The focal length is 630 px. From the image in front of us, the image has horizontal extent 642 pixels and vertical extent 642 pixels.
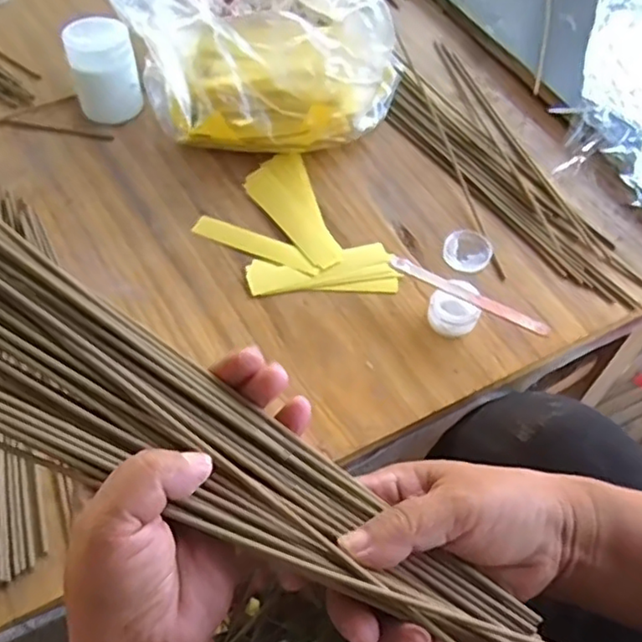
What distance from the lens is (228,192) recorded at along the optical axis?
1.789 ft

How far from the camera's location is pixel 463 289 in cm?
45.7

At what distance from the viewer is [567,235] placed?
1.720 feet

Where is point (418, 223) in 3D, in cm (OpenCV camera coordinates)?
(8.1, -7.9, 53.4)

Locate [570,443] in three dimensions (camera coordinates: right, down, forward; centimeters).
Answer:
(15.3, 7.5, 38.1)

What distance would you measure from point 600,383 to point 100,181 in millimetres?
695

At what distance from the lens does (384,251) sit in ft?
1.665

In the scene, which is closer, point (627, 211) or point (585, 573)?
point (585, 573)

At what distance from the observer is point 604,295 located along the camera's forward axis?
0.493 meters

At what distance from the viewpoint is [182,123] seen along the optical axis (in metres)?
0.566

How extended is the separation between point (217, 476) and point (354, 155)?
0.389m

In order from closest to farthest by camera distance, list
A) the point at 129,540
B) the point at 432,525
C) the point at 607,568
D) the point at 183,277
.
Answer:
the point at 129,540 → the point at 432,525 → the point at 607,568 → the point at 183,277

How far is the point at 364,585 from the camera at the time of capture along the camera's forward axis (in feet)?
0.784

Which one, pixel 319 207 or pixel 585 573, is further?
pixel 319 207

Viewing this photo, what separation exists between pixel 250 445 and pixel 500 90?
499mm

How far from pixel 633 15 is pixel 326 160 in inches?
13.61

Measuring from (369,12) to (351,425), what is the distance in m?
0.344

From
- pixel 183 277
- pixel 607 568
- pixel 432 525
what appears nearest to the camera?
pixel 432 525

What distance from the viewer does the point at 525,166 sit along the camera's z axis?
570 mm

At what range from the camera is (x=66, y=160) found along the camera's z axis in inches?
22.06

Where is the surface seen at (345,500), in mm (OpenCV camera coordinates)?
(11, 77, 266)

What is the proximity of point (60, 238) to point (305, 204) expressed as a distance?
0.196m
